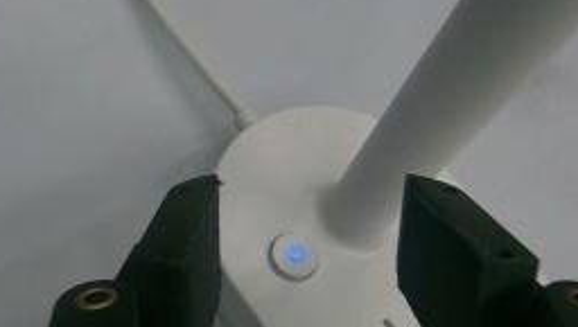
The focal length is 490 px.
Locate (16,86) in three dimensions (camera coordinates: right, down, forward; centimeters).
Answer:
(-11.3, -3.2, 19.8)

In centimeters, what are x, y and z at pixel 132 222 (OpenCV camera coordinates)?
(-5.9, 2.2, 18.0)

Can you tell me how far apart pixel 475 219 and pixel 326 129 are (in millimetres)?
111

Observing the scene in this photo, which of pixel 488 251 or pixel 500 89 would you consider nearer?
pixel 488 251

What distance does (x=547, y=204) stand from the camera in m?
0.24

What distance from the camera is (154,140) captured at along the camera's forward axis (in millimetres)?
202

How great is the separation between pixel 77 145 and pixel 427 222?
5.92 inches

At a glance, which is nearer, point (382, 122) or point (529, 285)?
point (529, 285)

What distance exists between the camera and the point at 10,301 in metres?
0.15

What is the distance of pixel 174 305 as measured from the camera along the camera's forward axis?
7.1 centimetres

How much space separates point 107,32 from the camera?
227mm

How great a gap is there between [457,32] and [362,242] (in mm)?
80

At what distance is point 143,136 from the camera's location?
0.20m

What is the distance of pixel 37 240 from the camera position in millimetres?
167

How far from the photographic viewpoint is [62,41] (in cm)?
21.7

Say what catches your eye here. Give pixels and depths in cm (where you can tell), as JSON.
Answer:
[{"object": "cord", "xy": [170, 32]}, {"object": "lit power button", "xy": [296, 255], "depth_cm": 15.4}, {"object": "stem", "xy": [452, 71], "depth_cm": 10.7}]

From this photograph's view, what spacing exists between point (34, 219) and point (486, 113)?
0.15m

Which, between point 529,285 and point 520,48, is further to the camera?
point 520,48
